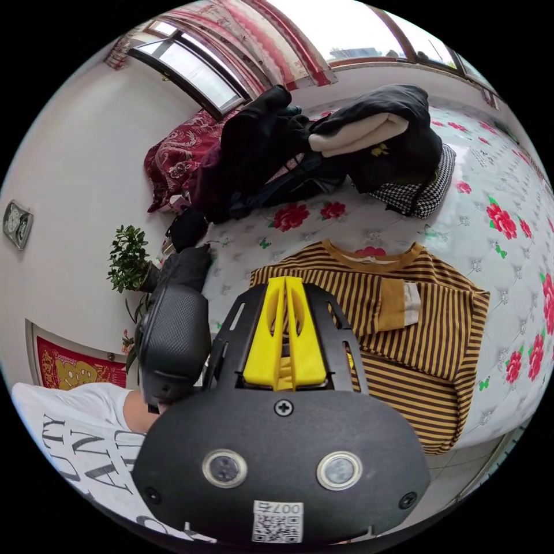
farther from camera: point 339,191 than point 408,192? yes
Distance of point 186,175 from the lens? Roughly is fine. Depth: 76cm.
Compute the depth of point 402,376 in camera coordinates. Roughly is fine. Depth: 18cm.
